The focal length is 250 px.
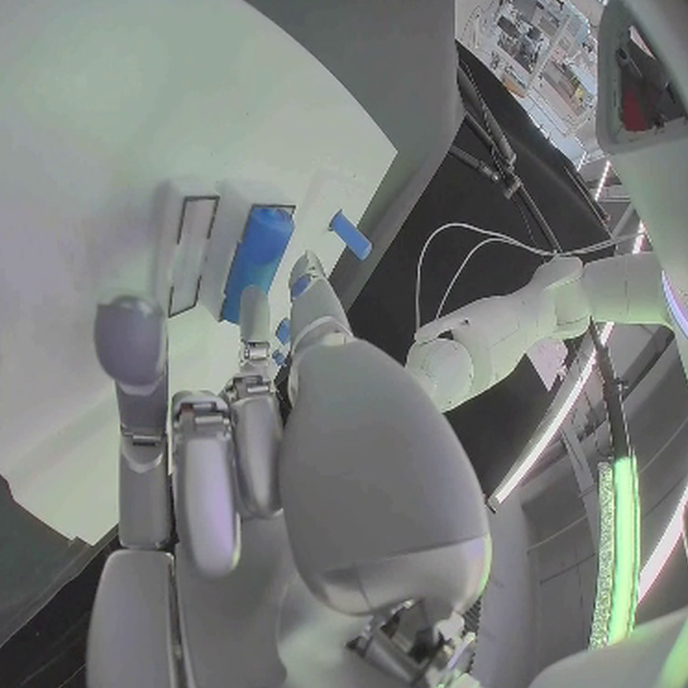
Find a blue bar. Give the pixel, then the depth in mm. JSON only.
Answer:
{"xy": [259, 252], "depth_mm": 122}

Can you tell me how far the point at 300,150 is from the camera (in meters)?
0.14

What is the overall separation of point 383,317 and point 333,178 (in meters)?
0.59

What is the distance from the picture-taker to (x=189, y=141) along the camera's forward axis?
0.240 feet

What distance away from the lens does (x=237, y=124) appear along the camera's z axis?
0.09 metres

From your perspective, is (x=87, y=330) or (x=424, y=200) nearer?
(x=87, y=330)

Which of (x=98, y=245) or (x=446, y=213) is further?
(x=446, y=213)

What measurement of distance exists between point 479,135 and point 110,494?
965mm

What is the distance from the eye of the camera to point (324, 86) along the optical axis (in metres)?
0.12

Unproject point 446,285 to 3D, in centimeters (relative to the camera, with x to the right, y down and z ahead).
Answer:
(30.1, -13.6, 69.8)

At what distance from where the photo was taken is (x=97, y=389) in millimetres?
91

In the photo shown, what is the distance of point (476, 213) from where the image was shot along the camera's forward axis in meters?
0.63

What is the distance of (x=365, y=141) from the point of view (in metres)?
0.20

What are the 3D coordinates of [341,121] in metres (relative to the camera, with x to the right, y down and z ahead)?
(0.002, -0.126, 0.151)

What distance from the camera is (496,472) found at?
3.402 feet

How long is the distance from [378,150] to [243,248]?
19.3 cm

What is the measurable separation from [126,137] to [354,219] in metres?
0.27

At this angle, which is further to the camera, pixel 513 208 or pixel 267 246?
pixel 513 208
